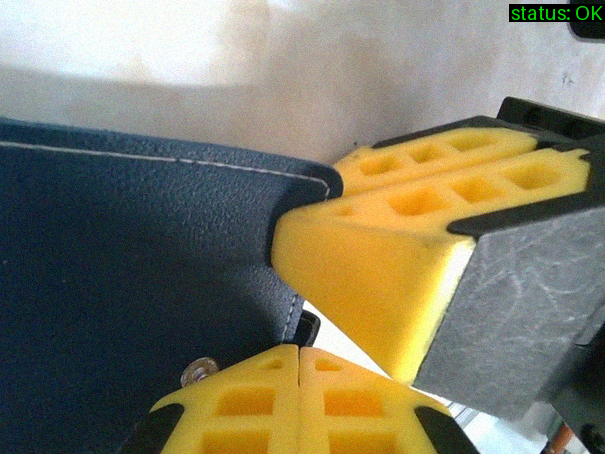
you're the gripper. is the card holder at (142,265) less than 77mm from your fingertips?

yep

